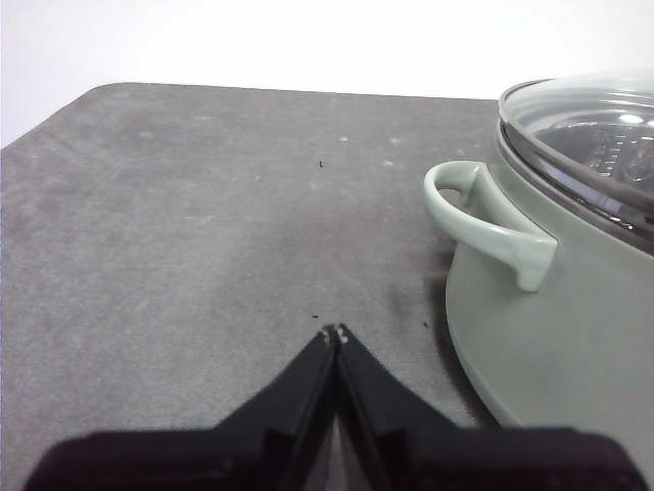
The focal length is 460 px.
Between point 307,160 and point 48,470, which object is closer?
point 48,470

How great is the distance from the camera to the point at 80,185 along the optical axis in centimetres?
43.4

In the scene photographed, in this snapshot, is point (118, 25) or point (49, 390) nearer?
point (49, 390)

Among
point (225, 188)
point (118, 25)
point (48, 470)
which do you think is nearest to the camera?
point (48, 470)

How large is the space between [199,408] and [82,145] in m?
0.389

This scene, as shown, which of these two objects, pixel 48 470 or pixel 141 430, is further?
pixel 141 430

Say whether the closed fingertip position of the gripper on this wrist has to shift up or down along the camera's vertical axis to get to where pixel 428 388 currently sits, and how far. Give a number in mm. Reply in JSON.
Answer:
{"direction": "down", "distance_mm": 53}

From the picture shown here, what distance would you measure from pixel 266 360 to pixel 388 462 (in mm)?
215

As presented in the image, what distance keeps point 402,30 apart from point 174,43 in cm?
34.0

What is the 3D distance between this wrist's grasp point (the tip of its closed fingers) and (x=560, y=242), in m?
0.097

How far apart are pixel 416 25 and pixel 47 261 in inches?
23.24

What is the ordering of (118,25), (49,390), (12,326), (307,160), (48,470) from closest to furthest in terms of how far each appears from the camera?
(48,470)
(49,390)
(12,326)
(307,160)
(118,25)

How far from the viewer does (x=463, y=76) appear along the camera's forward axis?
73.5 cm

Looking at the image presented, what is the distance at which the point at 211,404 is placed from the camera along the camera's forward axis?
24.6 cm

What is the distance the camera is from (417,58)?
71.9 cm

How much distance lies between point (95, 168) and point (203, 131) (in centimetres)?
14.2

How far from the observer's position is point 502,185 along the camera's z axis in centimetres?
20.9

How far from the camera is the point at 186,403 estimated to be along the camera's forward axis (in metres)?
0.245

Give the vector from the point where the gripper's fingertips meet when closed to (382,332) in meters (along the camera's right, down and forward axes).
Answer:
(0.031, 0.028, 0.163)

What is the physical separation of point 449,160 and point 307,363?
472 millimetres

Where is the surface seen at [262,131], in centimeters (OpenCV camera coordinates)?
(-9.0, -14.3, 57.8)

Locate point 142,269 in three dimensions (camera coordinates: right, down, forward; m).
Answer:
(-0.138, 0.017, 0.335)

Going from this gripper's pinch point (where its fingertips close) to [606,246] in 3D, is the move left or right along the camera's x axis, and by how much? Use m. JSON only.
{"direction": "right", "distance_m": 0.091}

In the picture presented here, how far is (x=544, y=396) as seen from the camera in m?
0.192

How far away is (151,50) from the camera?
0.699 m

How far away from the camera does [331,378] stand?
0.366ft

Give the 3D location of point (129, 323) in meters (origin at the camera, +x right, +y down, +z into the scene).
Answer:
(-0.128, 0.048, 0.290)
